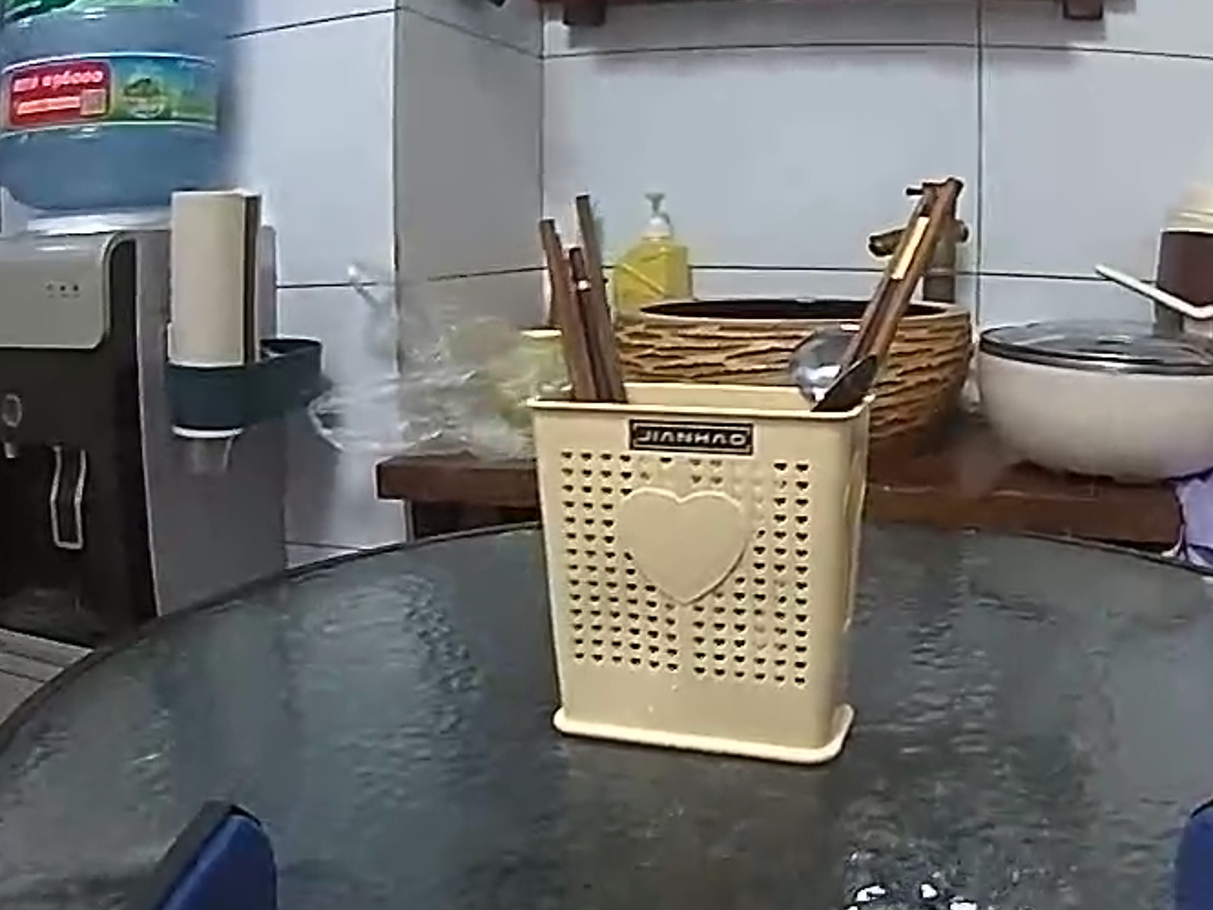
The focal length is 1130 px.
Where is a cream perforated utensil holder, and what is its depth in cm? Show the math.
Location: (697, 515)
Opposite edges: (546, 560), (853, 579)
Size in pixels = sqrt((853 - 546)^2 + (579 - 560)^2) = 308 px
Real size ≈ 13.6 cm
Depth = focal length * real size / size in pixels = 1130 * 13.6 / 308 = 49.9 cm
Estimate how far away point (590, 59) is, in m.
1.46
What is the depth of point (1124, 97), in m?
1.31
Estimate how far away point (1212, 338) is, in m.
1.04
